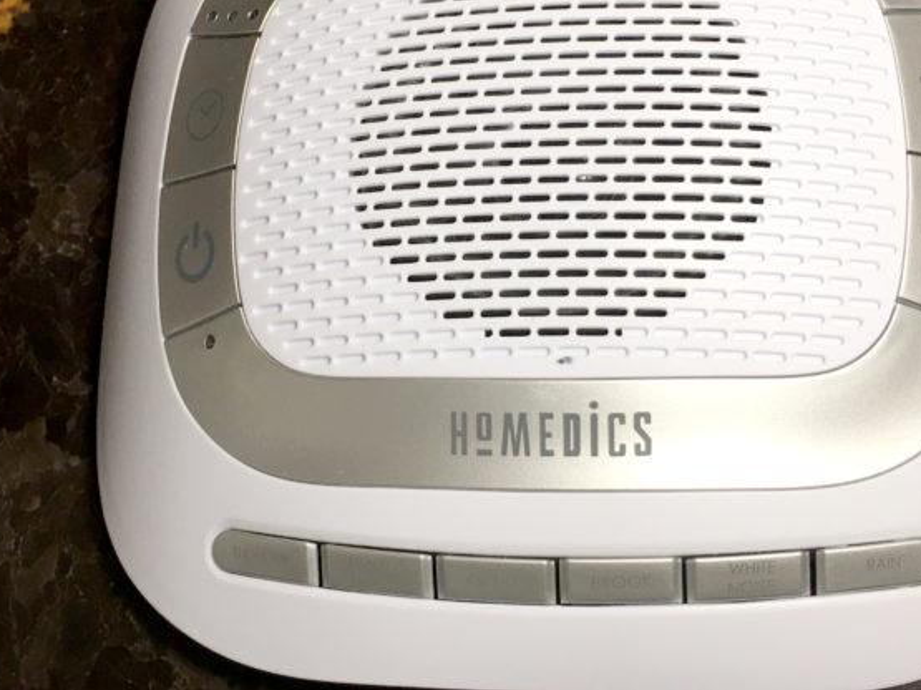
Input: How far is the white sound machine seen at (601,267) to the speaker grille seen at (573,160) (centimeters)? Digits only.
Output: 2
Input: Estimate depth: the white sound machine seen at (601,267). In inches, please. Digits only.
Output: 10
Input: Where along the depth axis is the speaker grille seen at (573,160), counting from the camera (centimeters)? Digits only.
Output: 25
